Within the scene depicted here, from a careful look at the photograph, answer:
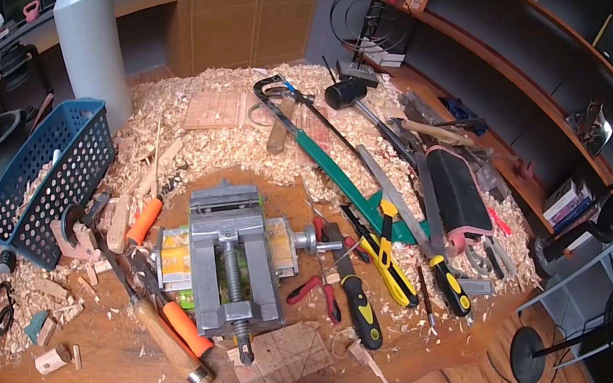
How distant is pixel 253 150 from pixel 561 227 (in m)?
1.31

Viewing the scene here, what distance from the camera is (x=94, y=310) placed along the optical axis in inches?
11.05

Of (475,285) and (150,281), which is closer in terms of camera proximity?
(150,281)

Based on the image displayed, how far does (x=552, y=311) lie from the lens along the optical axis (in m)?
0.96

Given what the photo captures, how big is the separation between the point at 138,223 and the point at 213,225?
0.579ft

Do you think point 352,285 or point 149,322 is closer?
point 149,322

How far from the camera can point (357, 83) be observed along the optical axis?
592 mm

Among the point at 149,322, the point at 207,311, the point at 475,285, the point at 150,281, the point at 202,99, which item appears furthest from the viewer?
the point at 202,99

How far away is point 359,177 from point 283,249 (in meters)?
0.22

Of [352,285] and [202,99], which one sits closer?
[352,285]

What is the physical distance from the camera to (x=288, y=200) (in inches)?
17.99

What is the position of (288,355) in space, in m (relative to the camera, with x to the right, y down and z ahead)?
(-0.023, 0.197, 0.296)

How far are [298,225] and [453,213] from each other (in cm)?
27.9

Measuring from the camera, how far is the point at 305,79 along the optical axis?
0.69 meters

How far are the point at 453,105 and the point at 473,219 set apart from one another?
103.4cm

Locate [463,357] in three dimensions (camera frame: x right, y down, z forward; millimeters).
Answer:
(252, 253, 334)

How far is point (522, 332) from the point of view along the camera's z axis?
1.02 m

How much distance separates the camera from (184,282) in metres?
0.30

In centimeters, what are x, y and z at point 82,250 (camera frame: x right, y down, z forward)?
(-32.9, 7.1, 30.7)

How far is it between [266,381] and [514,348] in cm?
143.2

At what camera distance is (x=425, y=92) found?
869 mm

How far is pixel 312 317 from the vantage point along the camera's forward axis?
1.135 feet

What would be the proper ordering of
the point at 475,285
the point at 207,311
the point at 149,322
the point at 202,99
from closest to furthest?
the point at 207,311
the point at 149,322
the point at 475,285
the point at 202,99
